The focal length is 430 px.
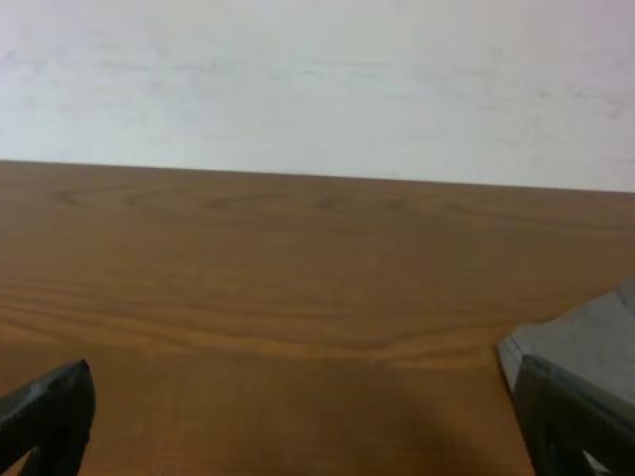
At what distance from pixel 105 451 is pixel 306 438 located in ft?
0.40

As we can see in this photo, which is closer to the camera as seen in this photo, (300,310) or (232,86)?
(300,310)

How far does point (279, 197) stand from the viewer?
547mm

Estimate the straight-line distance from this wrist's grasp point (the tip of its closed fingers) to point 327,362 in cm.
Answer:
23.3

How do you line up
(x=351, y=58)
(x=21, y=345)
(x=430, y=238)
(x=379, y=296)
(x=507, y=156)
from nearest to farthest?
(x=21, y=345)
(x=379, y=296)
(x=430, y=238)
(x=351, y=58)
(x=507, y=156)

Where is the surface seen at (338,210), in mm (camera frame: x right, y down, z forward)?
(25, -33, 523)

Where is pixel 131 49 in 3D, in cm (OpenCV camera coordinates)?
(-23.3, -23.7, 52.6)

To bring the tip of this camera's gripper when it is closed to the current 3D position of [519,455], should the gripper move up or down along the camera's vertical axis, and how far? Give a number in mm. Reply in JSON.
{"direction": "down", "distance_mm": 98}

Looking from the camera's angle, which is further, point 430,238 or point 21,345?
point 430,238

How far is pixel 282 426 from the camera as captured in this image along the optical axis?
272 millimetres

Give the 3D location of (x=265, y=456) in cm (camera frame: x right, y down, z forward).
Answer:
(-3.1, 13.1, 25.4)

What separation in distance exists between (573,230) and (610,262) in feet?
0.21

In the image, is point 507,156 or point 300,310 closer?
point 300,310

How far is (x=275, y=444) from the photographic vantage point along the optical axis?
261mm

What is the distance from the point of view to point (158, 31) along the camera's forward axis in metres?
0.51

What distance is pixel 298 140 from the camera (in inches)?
22.96

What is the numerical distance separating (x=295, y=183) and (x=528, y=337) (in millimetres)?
358

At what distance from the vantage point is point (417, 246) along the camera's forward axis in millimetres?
464

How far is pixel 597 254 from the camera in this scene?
1.528ft

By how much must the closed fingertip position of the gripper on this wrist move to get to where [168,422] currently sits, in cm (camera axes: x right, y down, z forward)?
(-9.1, 8.3, 17.5)

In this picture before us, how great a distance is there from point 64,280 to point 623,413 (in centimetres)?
42.0

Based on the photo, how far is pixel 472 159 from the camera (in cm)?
58.7

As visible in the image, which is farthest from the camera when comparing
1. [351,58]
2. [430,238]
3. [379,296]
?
[351,58]

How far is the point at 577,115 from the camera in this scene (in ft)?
1.81

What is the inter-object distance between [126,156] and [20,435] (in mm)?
596

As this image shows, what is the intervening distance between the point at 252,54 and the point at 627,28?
43.9 centimetres

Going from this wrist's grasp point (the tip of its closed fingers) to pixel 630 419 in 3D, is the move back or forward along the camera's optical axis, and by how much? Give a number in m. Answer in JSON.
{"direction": "back", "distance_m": 0.028}
